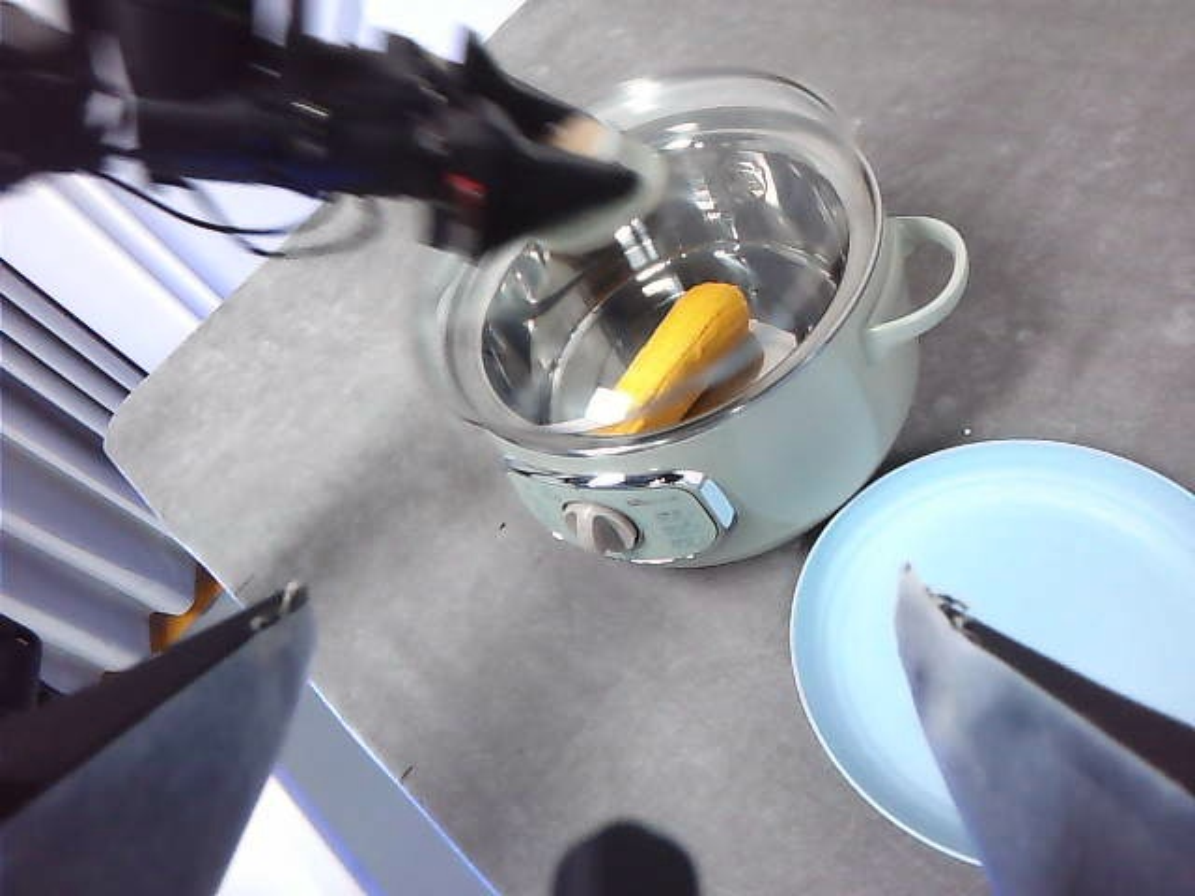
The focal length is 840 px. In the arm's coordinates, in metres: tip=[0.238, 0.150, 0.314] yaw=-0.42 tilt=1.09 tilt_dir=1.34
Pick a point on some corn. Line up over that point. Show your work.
Corn: at (682, 353)
Where the gripper would land: below the image
Error right in the image ≈ -0.032 m
Error up in the image ≈ 0.268 m
Image right, in the arm's axes = (cos(yaw), sin(yaw)) = (cos(-0.42), sin(-0.42)) = (0.913, -0.408)
Image up, in the arm's axes = (-sin(yaw), cos(yaw)) = (0.408, 0.913)
Move = error right · image right + error up · image up = -0.032 · (0.913, -0.408) + 0.268 · (0.408, 0.913) = (0.080, 0.258) m
Target = tip + move = (0.238, 0.150) + (0.080, 0.258) = (0.318, 0.408) m
Length of the move = √(0.080² + 0.258²) = 0.270 m
Lined up before the move (within 0.02 m)? 0.270 ≥ 0.02, so no
